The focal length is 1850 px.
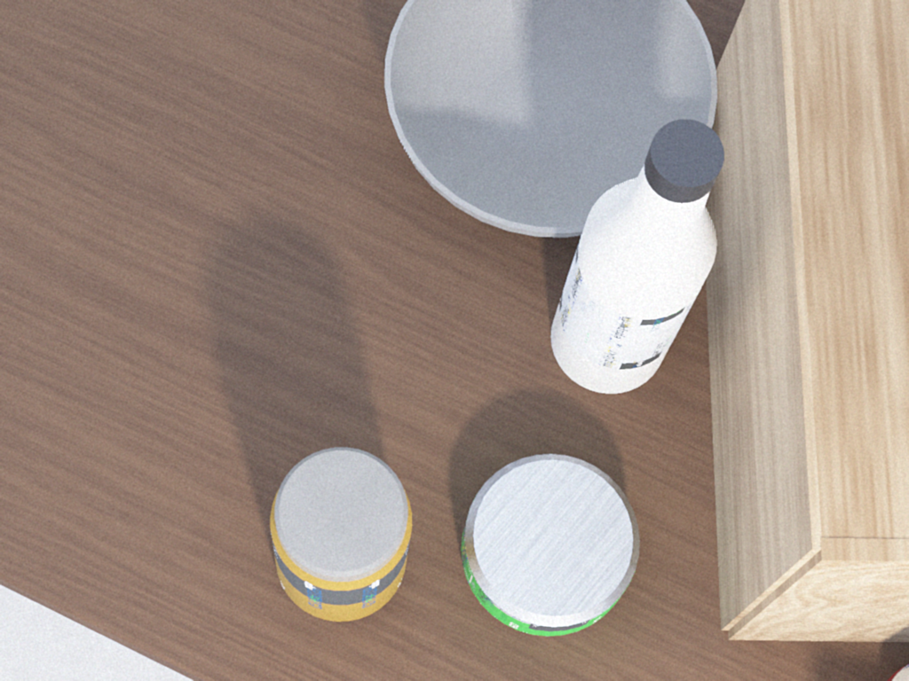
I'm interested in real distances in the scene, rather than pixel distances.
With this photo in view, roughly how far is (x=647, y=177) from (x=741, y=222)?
5.79 inches

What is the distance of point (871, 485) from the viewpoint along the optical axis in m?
0.752

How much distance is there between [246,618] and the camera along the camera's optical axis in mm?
906

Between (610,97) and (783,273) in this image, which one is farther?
(610,97)

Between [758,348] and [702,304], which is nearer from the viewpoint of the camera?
[758,348]

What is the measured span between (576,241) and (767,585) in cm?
23.9

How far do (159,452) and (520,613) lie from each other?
0.200 m

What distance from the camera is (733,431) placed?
0.899m

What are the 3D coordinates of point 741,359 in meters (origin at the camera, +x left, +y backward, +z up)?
(-0.137, -0.884, -0.009)

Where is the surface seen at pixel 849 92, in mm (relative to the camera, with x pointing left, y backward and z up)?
(-172, -809, 108)

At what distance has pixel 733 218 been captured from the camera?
2.985 feet

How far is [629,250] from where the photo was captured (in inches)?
31.65

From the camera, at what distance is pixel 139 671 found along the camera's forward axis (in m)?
1.574

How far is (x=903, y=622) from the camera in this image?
34.21 inches

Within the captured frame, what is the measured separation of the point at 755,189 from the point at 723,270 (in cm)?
8.0

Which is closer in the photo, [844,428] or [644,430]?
[844,428]

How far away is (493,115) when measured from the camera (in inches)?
39.25
